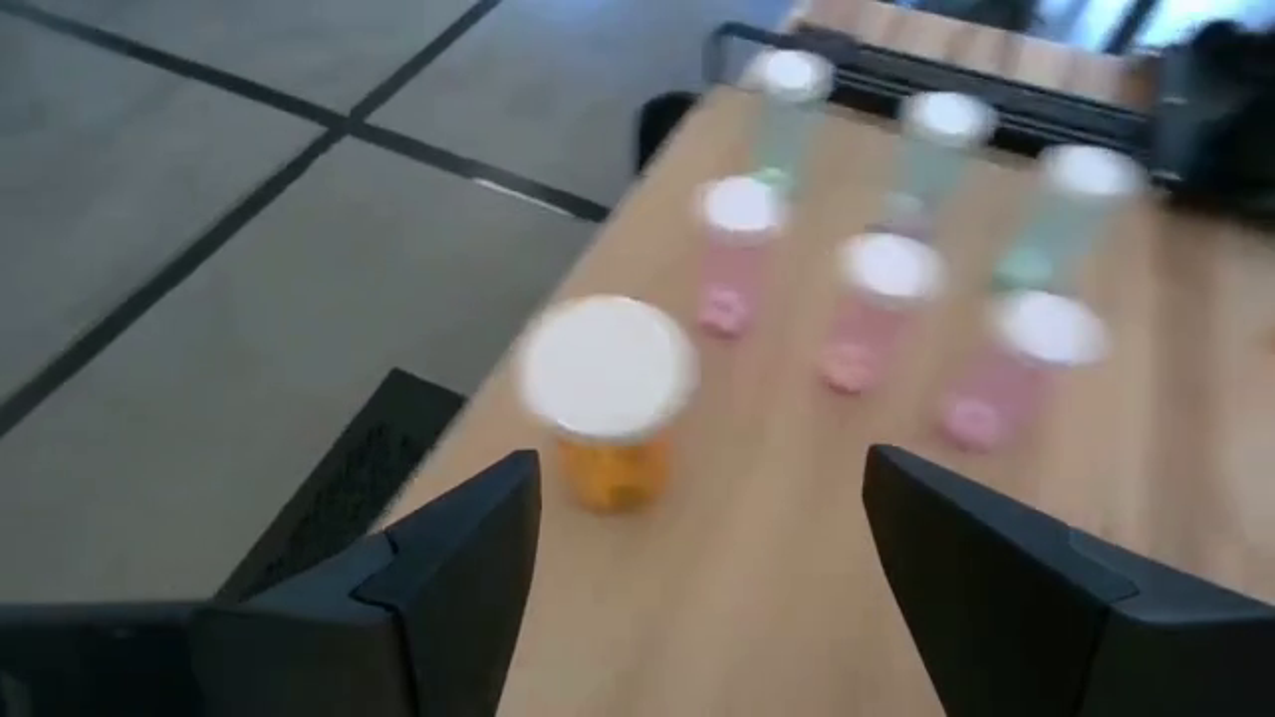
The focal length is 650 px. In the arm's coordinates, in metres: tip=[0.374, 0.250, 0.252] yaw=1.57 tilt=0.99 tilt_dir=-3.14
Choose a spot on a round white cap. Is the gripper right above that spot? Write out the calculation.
Round white cap: at (949, 118)
Where the gripper would land: (682, 638)
Error right in the picture ≈ 0.103 m
Error up in the picture ≈ 0.167 m
Picture right, in the arm's axes = (cos(yaw), sin(yaw)) = (cos(1.57), sin(1.57)) = (0.001, 1.000)
Picture up, in the arm's axes = (-sin(yaw), cos(yaw)) = (-1.000, 0.001)
Move = error right · picture right + error up · picture up = 0.103 · (0.001, 1.000) + 0.167 · (-1.000, 0.001) = (-0.167, 0.103) m
Target = tip + move = (0.374, 0.250) + (-0.167, 0.103) = (0.207, 0.353) m
Length of the move = √((-0.167)² + 0.103²) = 0.196 m
Lined up (within 0.02 m)? 0.196 ≥ 0.02, so no
